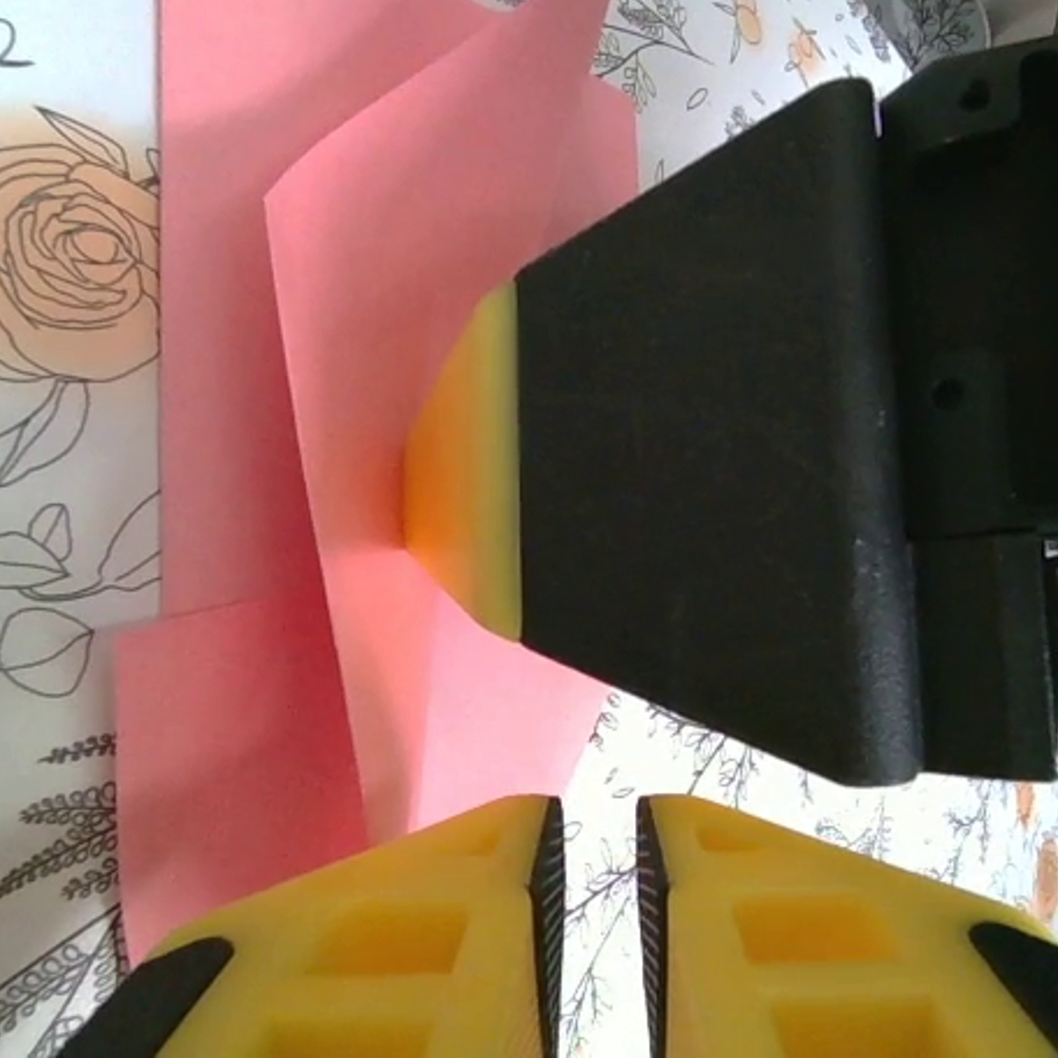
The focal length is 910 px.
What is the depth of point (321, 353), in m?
0.113
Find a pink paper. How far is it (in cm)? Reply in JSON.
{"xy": [418, 205], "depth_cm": 12.6}
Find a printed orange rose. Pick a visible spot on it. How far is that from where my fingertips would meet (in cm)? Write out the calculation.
Where the fingertips would meet: pixel (600, 833), depth ≈ 9.4 cm
Printed orange rose: pixel (42, 233), depth ≈ 9.7 cm
Ahead = object depth - fingertip depth = 9.7 - 9.4 = 0.3 cm
Right of the fingertips ≈ -6.0 cm
Down from the fingertips ≈ -6.3 cm
Straight-line distance = √(ahead² + right² + down²) = √(0.3² + (-6.0)² + (-6.3)²) = 8.7 cm
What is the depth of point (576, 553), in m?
0.084
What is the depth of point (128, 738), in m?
0.098
